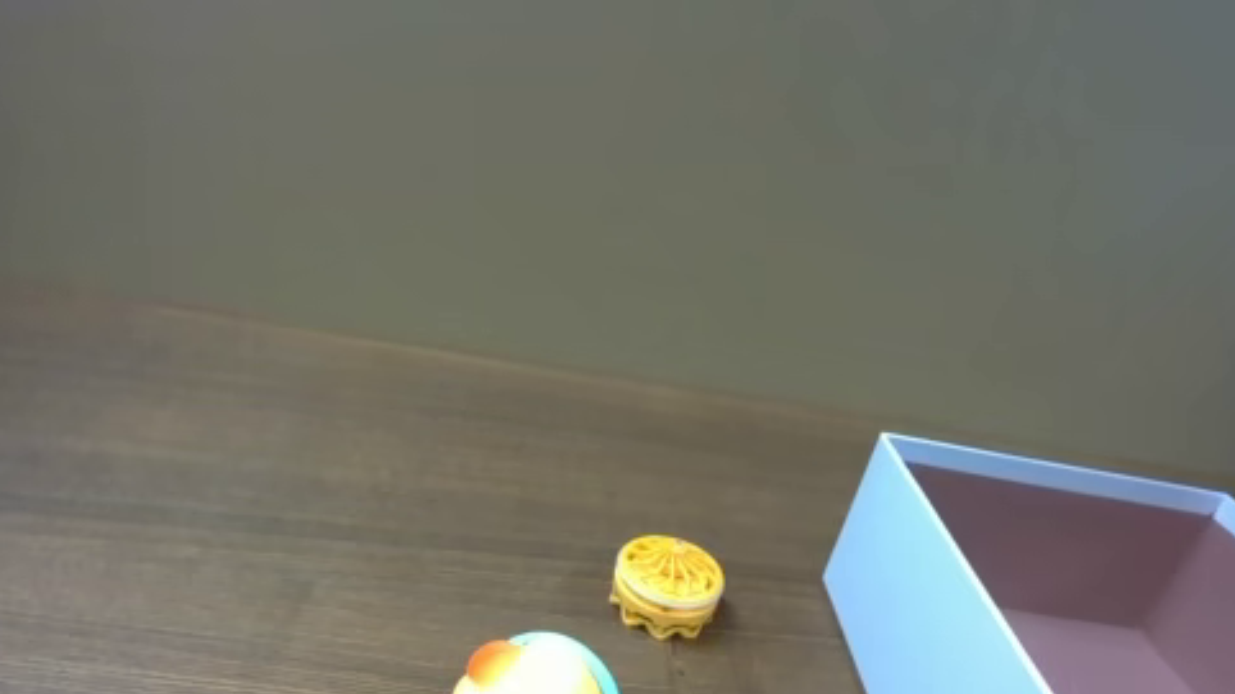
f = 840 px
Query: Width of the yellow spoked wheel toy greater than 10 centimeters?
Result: No
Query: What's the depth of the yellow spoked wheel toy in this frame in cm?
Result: About 38.4 centimeters from the camera.
